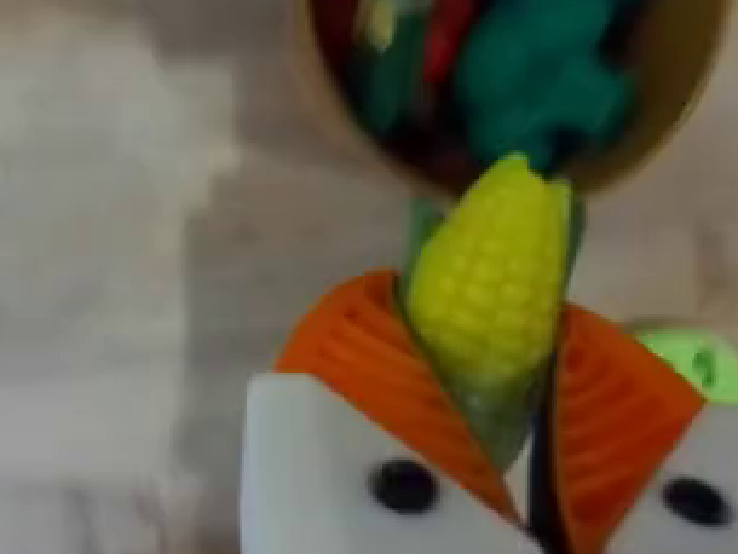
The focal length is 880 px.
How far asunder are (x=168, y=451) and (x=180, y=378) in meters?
0.033

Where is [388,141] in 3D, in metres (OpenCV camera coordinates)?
(0.006, -0.048, 0.315)

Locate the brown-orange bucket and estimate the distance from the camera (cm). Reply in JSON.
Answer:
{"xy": [695, 10], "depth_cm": 30.3}

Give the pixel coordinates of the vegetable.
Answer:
(494, 284)

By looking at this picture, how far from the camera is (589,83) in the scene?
30.3 centimetres

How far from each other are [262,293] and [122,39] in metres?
0.119

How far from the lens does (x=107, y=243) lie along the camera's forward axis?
1.162ft

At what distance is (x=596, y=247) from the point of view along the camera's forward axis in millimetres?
405

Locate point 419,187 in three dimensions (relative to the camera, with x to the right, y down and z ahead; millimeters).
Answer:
(15, -28, 283)

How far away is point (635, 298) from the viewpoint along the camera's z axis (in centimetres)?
41.3

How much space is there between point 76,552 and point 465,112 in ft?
0.801

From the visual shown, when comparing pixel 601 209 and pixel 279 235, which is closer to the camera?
pixel 279 235

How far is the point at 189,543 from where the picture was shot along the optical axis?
0.380 metres

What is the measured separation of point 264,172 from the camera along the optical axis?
0.366 meters

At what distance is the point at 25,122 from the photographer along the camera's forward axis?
339 mm

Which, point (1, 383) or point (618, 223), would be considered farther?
point (618, 223)

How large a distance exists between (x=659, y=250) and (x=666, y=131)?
0.125m

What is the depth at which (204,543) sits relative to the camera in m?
0.382

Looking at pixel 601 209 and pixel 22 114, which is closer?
pixel 22 114
